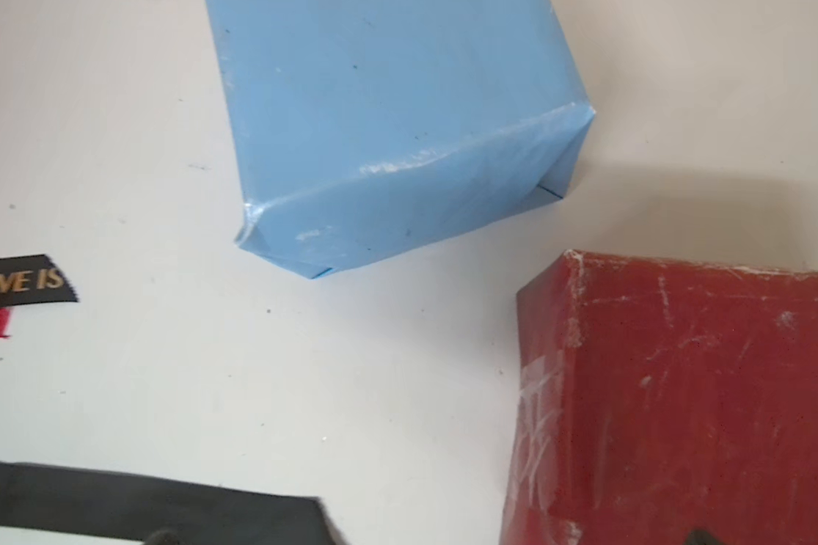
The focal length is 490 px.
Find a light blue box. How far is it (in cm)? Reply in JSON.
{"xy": [409, 111], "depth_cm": 18.3}
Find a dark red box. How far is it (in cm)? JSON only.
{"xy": [761, 407], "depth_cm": 15.8}
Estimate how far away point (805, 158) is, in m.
0.264
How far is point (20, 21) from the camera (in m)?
0.292
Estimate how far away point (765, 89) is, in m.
0.275
